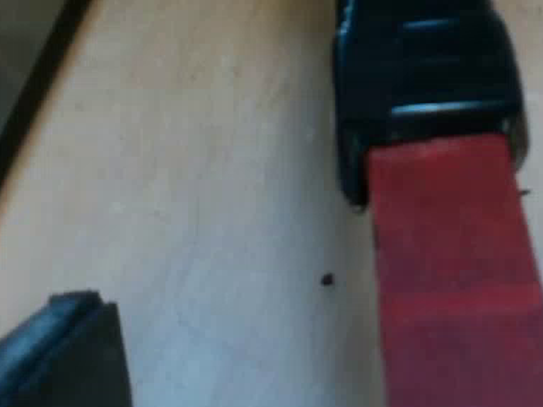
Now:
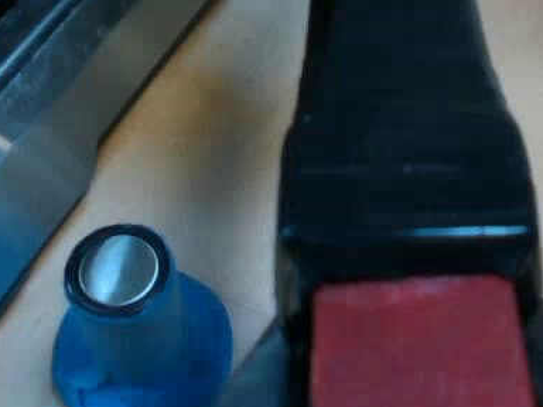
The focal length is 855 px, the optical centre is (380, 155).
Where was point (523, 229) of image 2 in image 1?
on the gripper
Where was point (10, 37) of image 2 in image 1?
out of view
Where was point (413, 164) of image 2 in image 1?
moved
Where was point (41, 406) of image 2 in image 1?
out of view
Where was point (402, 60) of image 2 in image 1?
moved
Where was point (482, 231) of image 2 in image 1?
moved
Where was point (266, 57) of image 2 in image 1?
[133, 106]
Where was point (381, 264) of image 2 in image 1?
moved
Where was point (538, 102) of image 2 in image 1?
hidden
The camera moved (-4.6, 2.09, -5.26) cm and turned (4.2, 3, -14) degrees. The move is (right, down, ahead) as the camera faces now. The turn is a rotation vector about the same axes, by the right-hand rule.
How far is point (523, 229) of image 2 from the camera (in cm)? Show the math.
In image 1: it moves with the camera, so can't triangulate
Estimated depth ~ 8.1 cm
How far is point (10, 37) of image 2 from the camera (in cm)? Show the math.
In image 1: out of view, so can't triangulate
Estimated depth ~ 24.7 cm
